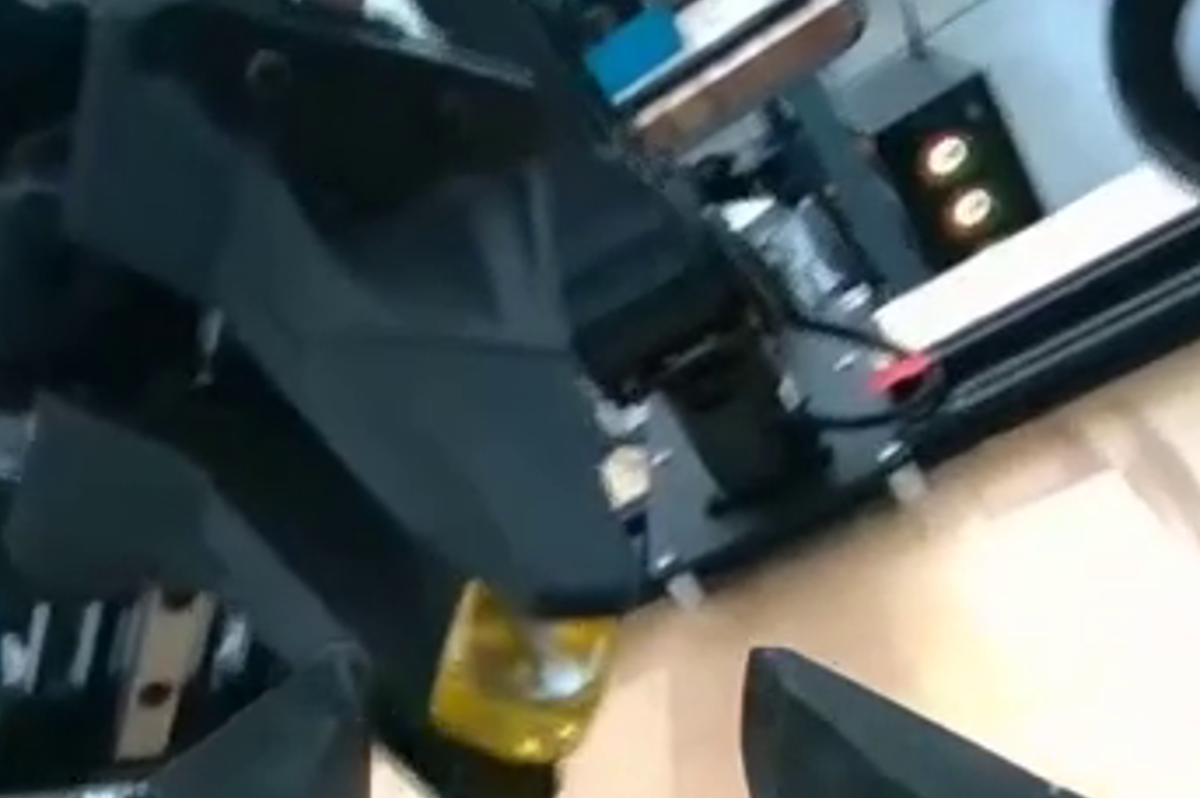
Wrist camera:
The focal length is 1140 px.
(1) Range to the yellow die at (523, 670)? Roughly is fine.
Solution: Estimated at 4 inches.
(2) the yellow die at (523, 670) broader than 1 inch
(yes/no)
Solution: No.
